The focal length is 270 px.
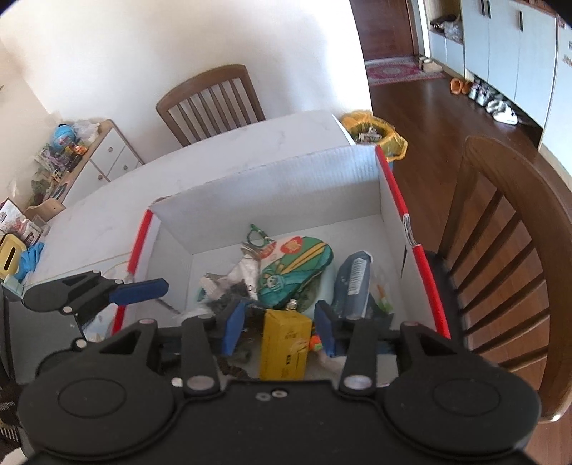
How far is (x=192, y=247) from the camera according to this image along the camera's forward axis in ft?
1.199

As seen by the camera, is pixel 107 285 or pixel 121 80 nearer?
pixel 107 285

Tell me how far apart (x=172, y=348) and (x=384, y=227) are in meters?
0.280

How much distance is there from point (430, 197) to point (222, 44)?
121.7cm

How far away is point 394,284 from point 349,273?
0.242 ft

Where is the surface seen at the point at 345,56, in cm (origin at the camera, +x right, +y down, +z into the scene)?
(29.1, -85.0, 96.0)

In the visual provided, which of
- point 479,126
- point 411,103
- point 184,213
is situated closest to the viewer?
point 184,213

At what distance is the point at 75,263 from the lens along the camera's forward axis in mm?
505

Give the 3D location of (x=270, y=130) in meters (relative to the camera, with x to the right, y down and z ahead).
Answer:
(-0.021, -0.234, 0.512)

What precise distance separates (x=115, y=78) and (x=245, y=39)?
653mm

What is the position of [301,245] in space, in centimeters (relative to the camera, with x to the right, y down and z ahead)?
(1.9, 0.1, 24.7)

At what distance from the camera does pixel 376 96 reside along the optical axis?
71.88 inches

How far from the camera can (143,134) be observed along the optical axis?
1.203m

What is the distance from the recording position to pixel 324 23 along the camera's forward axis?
0.828 metres

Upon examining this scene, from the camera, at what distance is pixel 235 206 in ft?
1.016

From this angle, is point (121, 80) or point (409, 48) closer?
point (121, 80)

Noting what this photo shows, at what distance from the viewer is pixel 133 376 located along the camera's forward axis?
0.175ft

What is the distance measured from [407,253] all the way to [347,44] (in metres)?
1.158

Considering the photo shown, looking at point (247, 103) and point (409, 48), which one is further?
point (409, 48)

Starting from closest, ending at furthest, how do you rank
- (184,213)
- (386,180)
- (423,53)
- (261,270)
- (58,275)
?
(386,180) < (261,270) < (184,213) < (58,275) < (423,53)

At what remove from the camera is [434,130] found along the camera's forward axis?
1.441 meters

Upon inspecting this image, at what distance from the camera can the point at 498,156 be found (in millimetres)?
292

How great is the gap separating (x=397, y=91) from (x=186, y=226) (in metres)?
2.228
